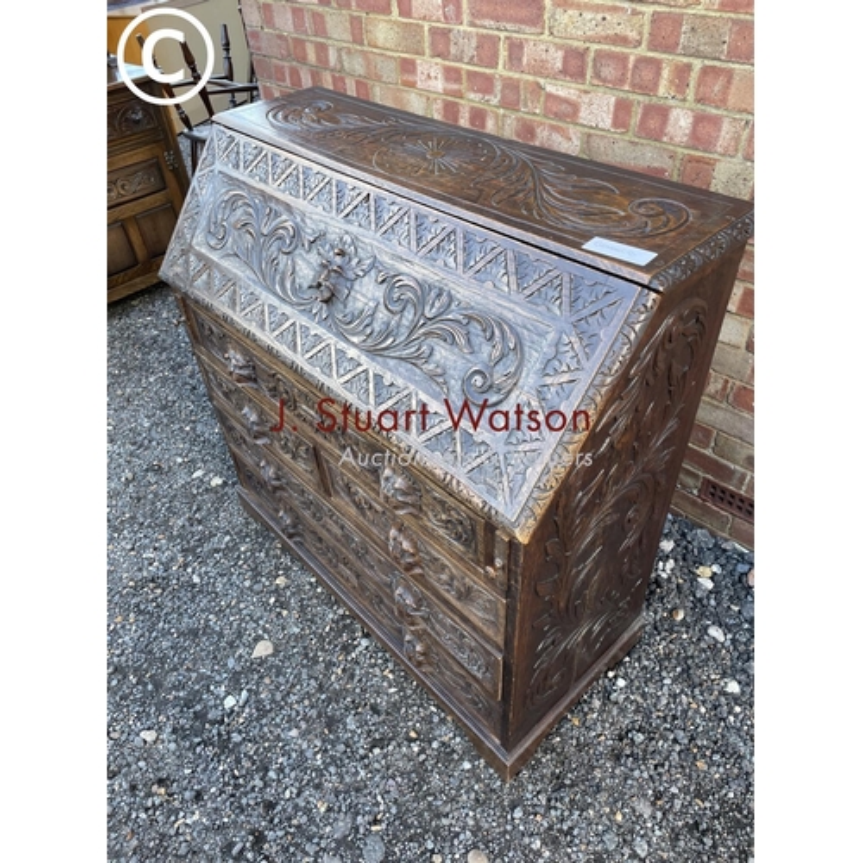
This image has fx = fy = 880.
Prompt: Tell me the distance from the viewpoint to the bureau side panel at pixel (611, 516). [m] Return JSON.
Response: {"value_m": 1.62}

Prompt: Camera distance of the surface at (468, 356) (m)? Return JSON.
Response: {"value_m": 1.48}

Prompt: farther from camera: the surface at (489, 114) or the surface at (515, 630)? Return JSON.
Response: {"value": "surface at (489, 114)"}

Prompt: distance from camera to the carved fall front panel at pixel (411, 314) (m)? Return JSON.
Response: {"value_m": 1.56}

Prompt: Find the distance between the surface at (556, 323) and the camera. [m] Return JSON.
Response: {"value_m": 1.41}

Prompt: need distance the surface at (468, 356) to the bureau side panel at pixel (611, 516)
[m] Return JSON.
Response: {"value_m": 0.42}

Prompt: If you measured straight from the surface at (556, 323) to the carved fall front panel at pixel (411, 314) with a ruler, what would you get (m)? Return JSON.
Response: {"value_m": 0.28}

Prompt: Based on this photo, what's the distance between the surface at (489, 114) and the surface at (515, 630) (m)? Return JSON.
Response: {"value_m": 1.22}

